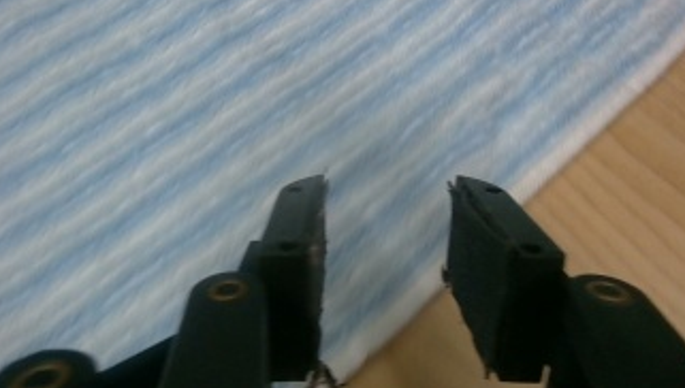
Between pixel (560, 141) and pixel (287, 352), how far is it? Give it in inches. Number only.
5.4
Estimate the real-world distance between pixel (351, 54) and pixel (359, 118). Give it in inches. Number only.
1.2
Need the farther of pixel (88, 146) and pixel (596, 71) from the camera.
pixel (596, 71)
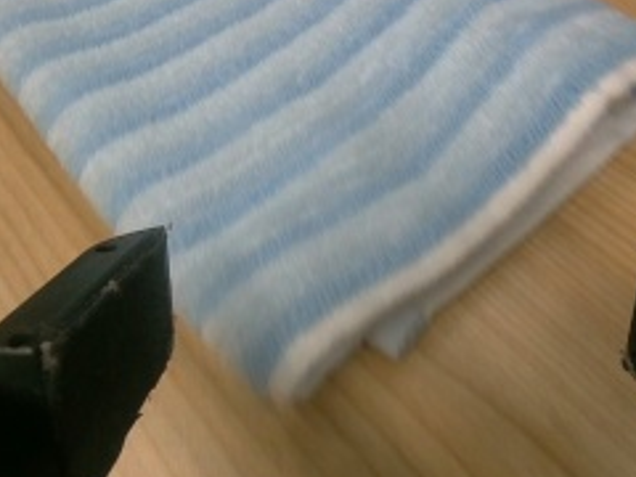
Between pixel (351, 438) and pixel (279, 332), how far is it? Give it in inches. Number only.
1.1
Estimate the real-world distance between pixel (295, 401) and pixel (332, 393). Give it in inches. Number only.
0.3
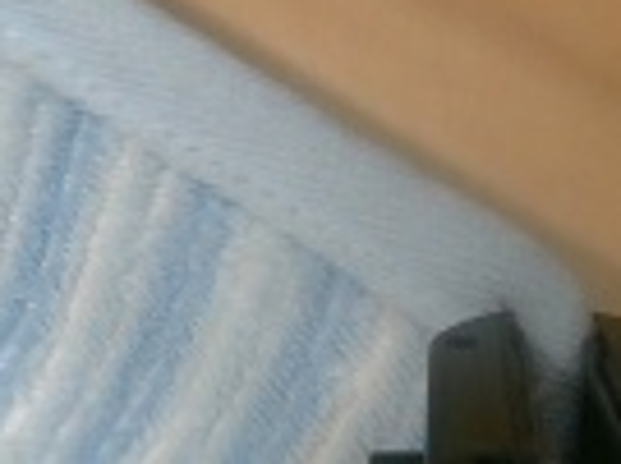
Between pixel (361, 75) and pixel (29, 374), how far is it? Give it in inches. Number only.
2.9
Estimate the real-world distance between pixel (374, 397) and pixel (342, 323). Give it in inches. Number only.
0.4
